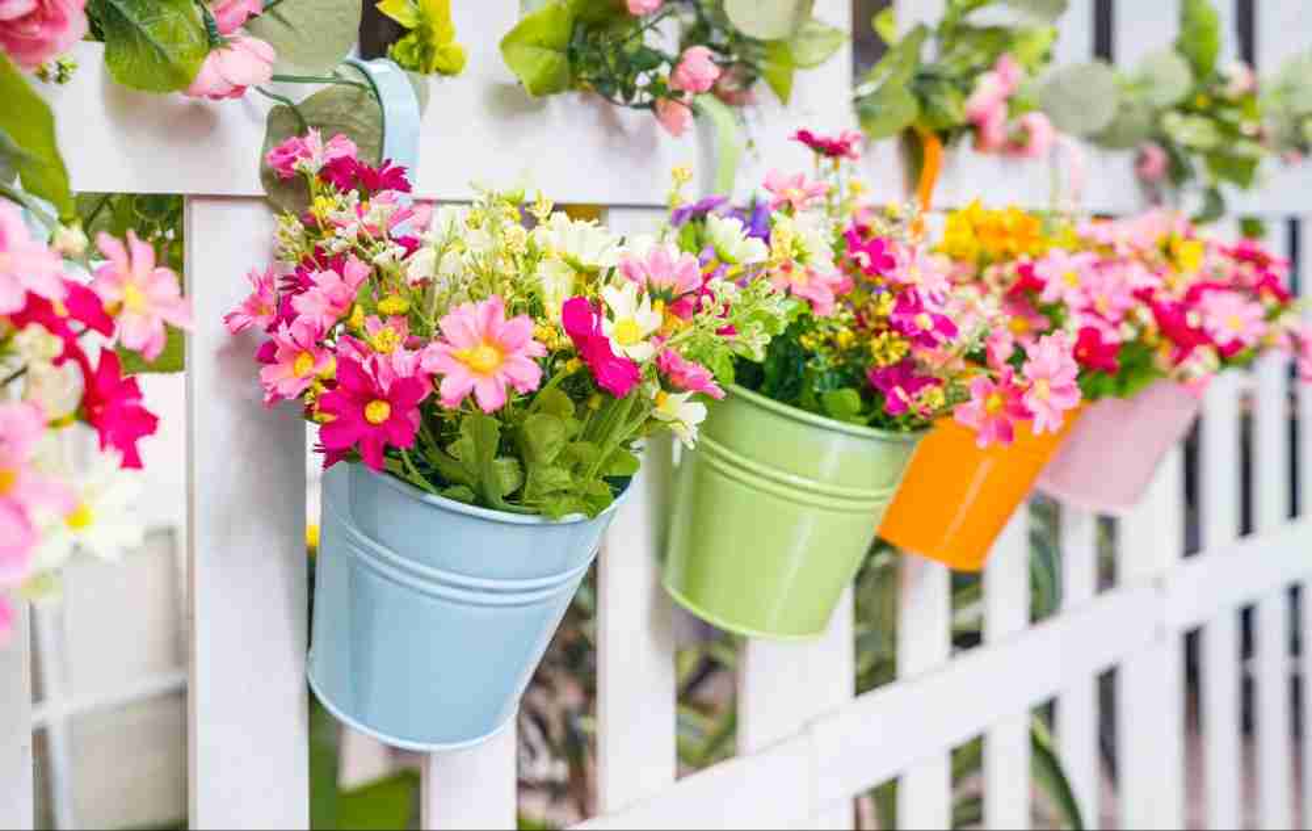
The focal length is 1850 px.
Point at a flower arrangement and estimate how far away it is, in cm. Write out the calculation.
Pixel: (486, 338)
Edges: (253, 286), (718, 385)
Size in the image = √((718 - 253)² + (385 - 286)²) = 475 px
Physical size ≈ 17.5 cm
Distance from the camera = focal length · physical size / size in the image = 1850 · 17.5 / 475 = 68.2 cm
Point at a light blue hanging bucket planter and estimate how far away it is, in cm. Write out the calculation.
Pixel: (434, 580)
Edges: (387, 61), (445, 748)
Size in the image = √((445 - 387)² + (748 - 61)²) = 689 px
Physical size ≈ 27.0 cm
Distance from the camera = focal length · physical size / size in the image = 1850 · 27.0 / 689 = 72.5 cm
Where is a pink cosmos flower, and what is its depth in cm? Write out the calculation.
Pixel: (139, 294)
Edges: (108, 234), (163, 349)
Size in the image = √((163 - 108)² + (349 - 234)²) = 127 px
Physical size ≈ 4.0 cm
Distance from the camera = focal length · physical size / size in the image = 1850 · 4.0 / 127 = 58.3 cm
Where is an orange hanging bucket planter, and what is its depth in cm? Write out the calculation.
Pixel: (966, 492)
Edges: (892, 542), (1081, 408)
Size in the image = √((1081 - 892)² + (542 - 408)²) = 232 px
Physical size ≈ 12.4 cm
Distance from the camera = focal length · physical size / size in the image = 1850 · 12.4 / 232 = 98.9 cm
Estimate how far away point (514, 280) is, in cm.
68.2
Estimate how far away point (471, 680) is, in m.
0.732
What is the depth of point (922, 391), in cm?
81.0
